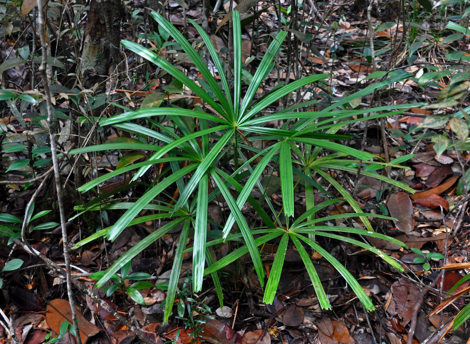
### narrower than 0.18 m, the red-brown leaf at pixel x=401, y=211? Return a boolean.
true

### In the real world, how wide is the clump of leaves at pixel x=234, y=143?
0.80 m

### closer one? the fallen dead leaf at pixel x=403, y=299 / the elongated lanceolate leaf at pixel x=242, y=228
the elongated lanceolate leaf

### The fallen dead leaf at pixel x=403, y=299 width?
0.07 m

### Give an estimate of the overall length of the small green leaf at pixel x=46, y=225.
0.08 m

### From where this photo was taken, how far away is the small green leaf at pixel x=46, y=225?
1.31 m

